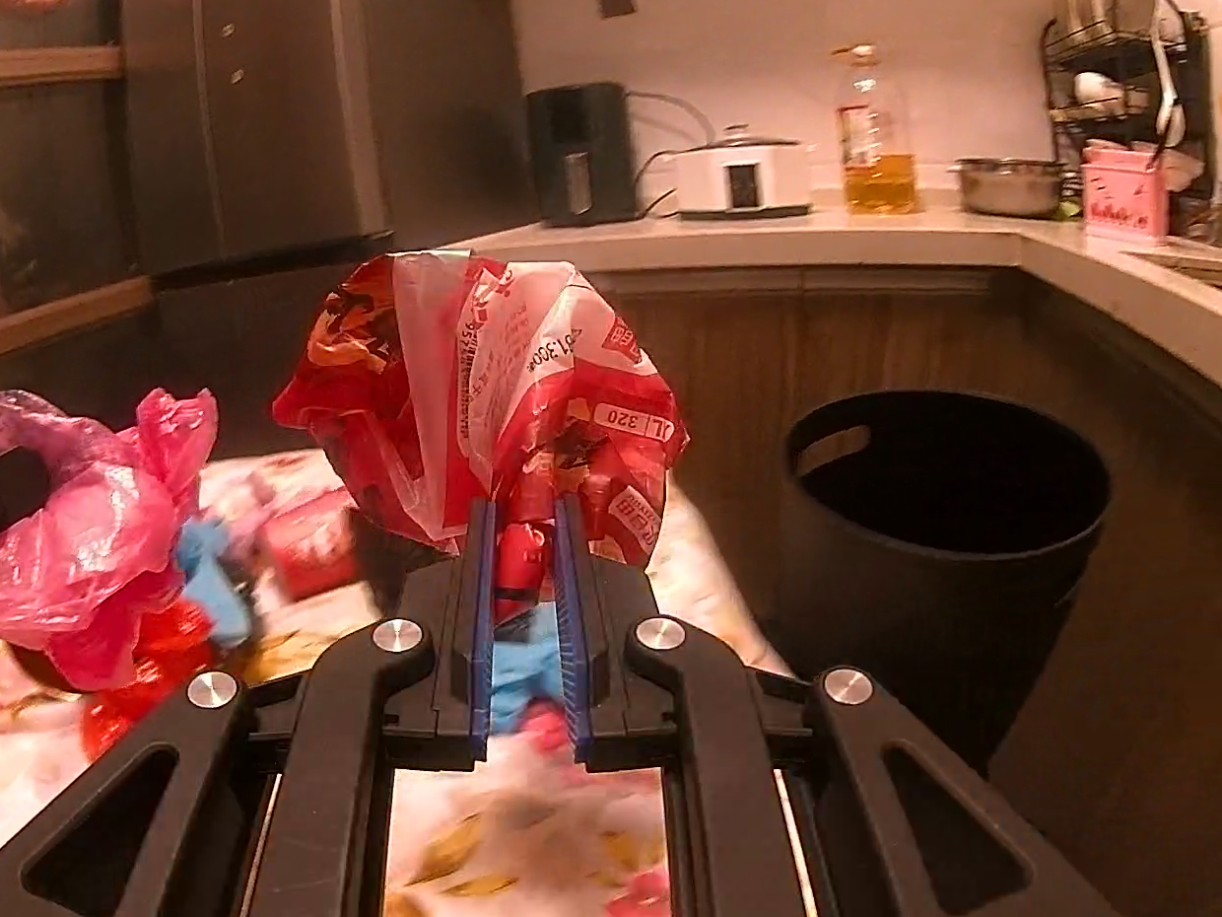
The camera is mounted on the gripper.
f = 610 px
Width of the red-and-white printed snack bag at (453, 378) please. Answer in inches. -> A gripper closing on the red-and-white printed snack bag at (453, 378) needs an opening of about 2.1 in.
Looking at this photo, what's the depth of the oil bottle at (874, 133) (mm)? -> The distance from the camera to the oil bottle at (874, 133) is 952 mm.
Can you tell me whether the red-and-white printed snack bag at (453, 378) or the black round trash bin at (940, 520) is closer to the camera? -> For the red-and-white printed snack bag at (453, 378) versus the black round trash bin at (940, 520), closer to the camera is the red-and-white printed snack bag.
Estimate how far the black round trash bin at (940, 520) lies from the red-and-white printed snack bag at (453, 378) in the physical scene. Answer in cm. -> The real-world distance between the red-and-white printed snack bag at (453, 378) and the black round trash bin at (940, 520) is approximately 44.8 cm.
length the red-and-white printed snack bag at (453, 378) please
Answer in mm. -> The longest visible dimension of the red-and-white printed snack bag at (453, 378) is 93 mm.
